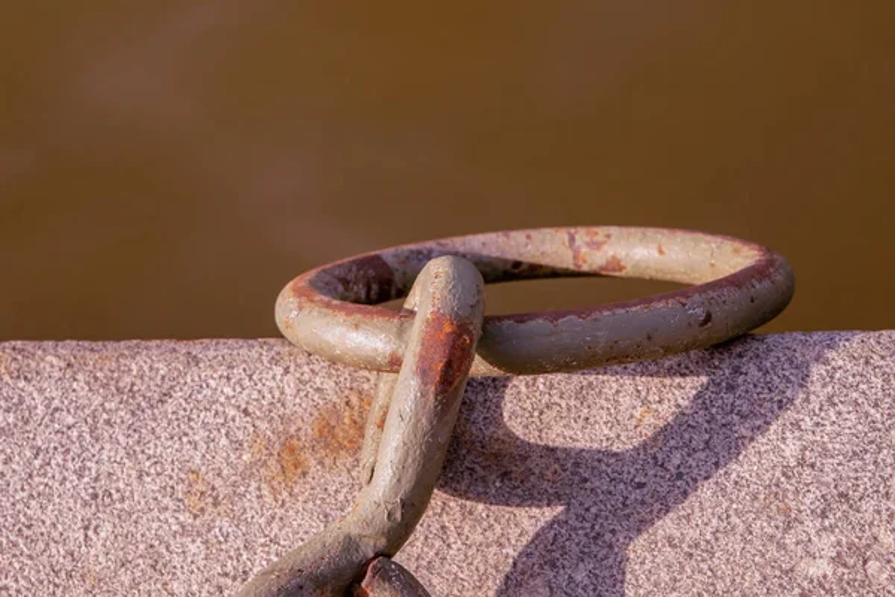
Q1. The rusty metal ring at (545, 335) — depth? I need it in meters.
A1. Close to 0.547 meters.

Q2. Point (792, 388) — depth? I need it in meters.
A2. Close to 0.586 meters.

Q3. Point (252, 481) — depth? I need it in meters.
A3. Close to 0.595 meters.

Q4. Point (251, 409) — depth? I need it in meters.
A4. Close to 0.608 meters.

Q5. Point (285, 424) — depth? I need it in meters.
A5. Close to 0.604 meters.

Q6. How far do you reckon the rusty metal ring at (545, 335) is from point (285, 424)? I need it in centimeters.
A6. The distance is about 11.2 centimeters.

